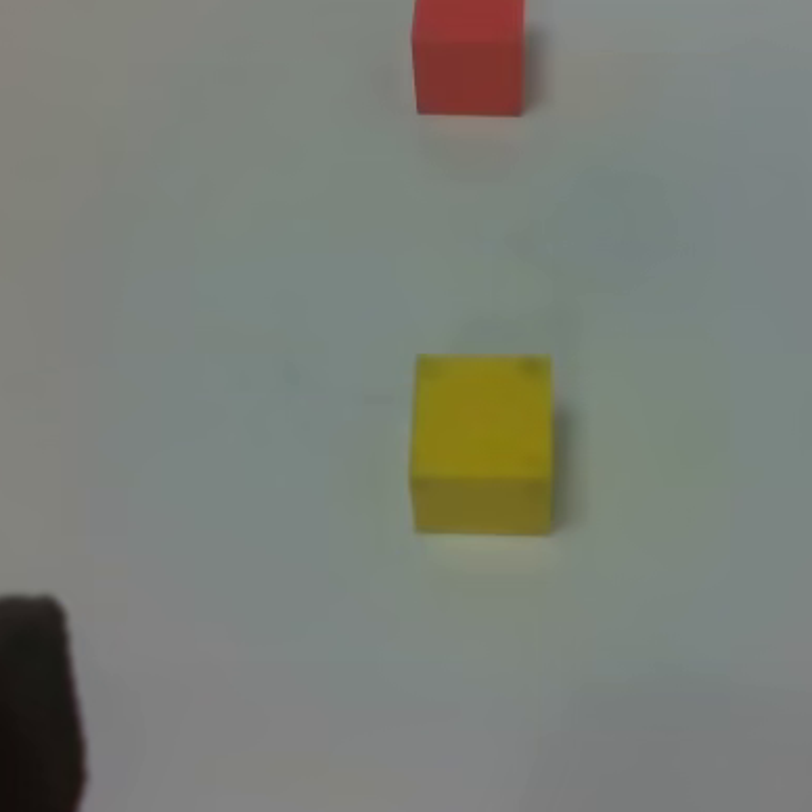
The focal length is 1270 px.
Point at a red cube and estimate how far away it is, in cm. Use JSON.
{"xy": [467, 38], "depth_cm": 44.7}
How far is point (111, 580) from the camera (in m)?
0.37
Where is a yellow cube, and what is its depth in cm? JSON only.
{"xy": [482, 442], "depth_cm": 35.3}
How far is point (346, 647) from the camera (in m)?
0.36
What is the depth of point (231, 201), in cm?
45.7
